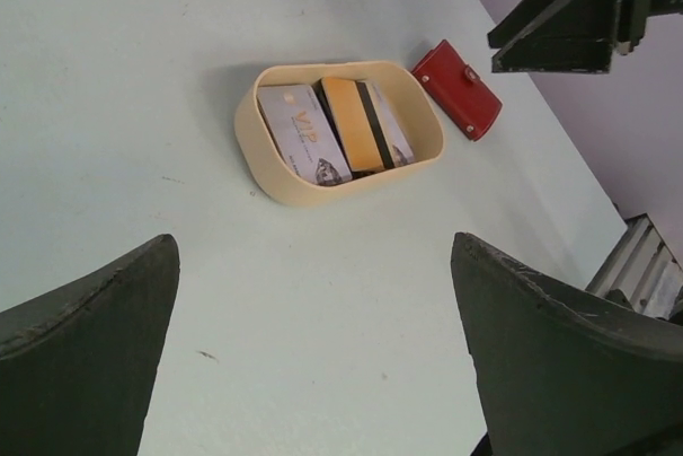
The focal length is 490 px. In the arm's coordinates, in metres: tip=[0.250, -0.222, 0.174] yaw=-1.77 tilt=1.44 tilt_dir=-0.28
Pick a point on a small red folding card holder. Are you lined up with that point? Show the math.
Small red folding card holder: at (448, 77)
Going straight down, the gripper lands at: (157, 349)
Error right in the image ≈ 0.258 m
Error up in the image ≈ 0.314 m
Image right, in the arm's axes = (cos(yaw), sin(yaw)) = (cos(-1.77), sin(-1.77)) = (-0.198, -0.980)
Image up, in the arm's axes = (-sin(yaw), cos(yaw)) = (0.980, -0.198)
Move = error right * image right + error up * image up = 0.258 * (-0.198, -0.980) + 0.314 * (0.980, -0.198) = (0.257, -0.315) m
New position = tip + move = (0.250, -0.222) + (0.257, -0.315) = (0.507, -0.537) m
Length of the move = sqrt(0.257^2 + (-0.315)^2) = 0.407 m
Lined up (within 0.02 m)? 0.407 >= 0.02, so no
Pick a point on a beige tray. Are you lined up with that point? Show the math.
Beige tray: at (282, 184)
Going straight down, the gripper lands at: (157, 349)
Error right in the image ≈ 0.060 m
Error up in the image ≈ 0.112 m
Image right, in the arm's axes = (cos(yaw), sin(yaw)) = (cos(-1.77), sin(-1.77)) = (-0.198, -0.980)
Image up, in the arm's axes = (-sin(yaw), cos(yaw)) = (0.980, -0.198)
Move = error right * image right + error up * image up = 0.060 * (-0.198, -0.980) + 0.112 * (0.980, -0.198) = (0.098, -0.081) m
New position = tip + move = (0.250, -0.222) + (0.098, -0.081) = (0.348, -0.303) m
Length of the move = sqrt(0.098^2 + (-0.081)^2) = 0.127 m
Lined up (within 0.02 m)? 0.127 >= 0.02, so no
